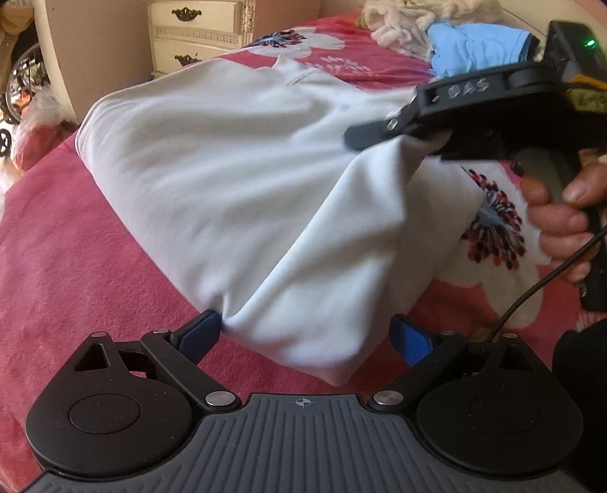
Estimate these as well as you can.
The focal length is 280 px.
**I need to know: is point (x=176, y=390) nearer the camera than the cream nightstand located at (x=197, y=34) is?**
yes

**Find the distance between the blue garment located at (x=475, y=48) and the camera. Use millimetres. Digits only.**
344

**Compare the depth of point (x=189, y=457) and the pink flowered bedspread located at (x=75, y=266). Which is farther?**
pink flowered bedspread located at (x=75, y=266)

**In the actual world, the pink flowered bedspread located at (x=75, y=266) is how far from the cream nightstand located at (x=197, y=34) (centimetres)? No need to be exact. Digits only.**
89

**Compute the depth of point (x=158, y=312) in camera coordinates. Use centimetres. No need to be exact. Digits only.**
17

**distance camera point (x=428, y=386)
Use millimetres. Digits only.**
66

